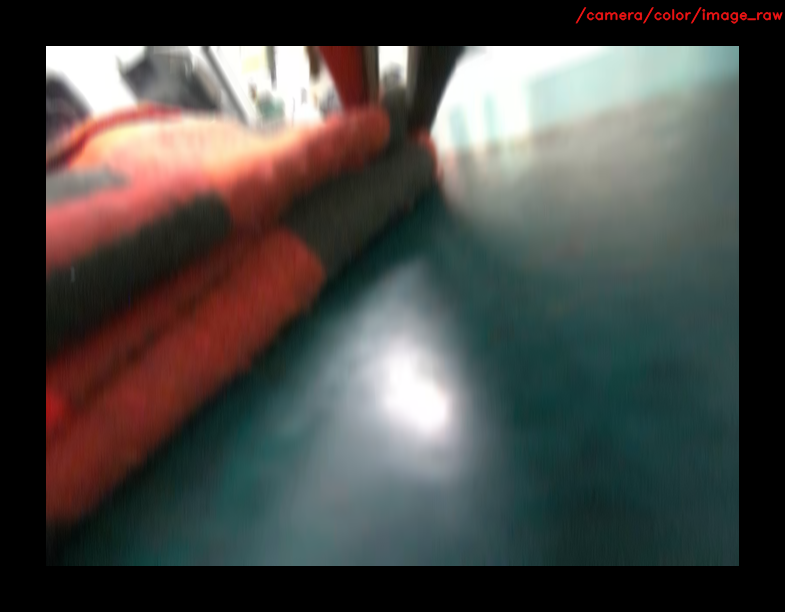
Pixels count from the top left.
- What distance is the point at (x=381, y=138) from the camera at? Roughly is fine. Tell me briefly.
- Estimated at 6 centimeters.
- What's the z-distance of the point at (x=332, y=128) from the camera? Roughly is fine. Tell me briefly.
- Looks like 6 centimeters.
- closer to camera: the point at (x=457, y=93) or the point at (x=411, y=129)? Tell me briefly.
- The point at (x=411, y=129), I think.
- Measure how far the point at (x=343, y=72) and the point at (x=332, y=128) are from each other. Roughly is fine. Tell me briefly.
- 1 centimeter or so.
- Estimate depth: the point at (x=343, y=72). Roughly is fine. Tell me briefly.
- Roughly 6 centimeters from the viewpoint.
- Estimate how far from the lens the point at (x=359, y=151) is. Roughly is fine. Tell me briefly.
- Approximately 6 centimeters.
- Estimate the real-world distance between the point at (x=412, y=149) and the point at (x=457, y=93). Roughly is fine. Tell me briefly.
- Just about 16 centimeters.
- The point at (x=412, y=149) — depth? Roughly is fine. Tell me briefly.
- Looks like 7 centimeters.
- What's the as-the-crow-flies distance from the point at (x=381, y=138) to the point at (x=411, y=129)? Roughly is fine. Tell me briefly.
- Approximately 2 centimeters.
